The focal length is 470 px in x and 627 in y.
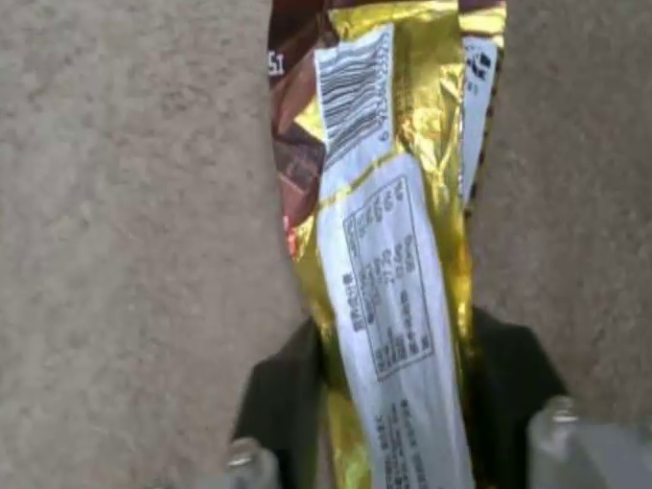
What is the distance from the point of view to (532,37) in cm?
14.3

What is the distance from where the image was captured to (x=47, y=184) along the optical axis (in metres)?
0.136

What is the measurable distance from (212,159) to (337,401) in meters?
0.062

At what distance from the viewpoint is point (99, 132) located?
0.139 meters

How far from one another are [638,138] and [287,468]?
12.6 cm

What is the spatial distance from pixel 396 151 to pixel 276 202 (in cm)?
3.7

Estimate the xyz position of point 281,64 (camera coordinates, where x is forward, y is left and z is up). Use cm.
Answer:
(12.7, 1.2, 3.6)

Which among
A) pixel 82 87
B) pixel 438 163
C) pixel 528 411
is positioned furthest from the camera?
pixel 82 87

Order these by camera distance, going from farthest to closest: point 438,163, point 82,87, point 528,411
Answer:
point 82,87, point 438,163, point 528,411

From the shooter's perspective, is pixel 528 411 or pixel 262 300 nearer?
pixel 528 411

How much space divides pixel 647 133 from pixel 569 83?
2.6 centimetres

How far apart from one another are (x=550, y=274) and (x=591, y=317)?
0.014m

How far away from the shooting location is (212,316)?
0.126 meters

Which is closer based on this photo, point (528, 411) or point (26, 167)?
point (528, 411)

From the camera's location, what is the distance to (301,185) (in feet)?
0.414

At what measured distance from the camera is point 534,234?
12.9 centimetres

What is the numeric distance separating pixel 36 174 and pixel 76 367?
0.043 m

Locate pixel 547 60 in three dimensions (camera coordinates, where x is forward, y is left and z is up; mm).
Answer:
(141, -69, 43)

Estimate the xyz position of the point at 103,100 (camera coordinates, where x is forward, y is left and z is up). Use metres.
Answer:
(0.141, 0.064, 0.031)

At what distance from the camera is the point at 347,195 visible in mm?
115

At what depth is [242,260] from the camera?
0.129 metres

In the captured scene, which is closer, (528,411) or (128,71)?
(528,411)

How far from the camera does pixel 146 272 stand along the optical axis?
0.423 ft
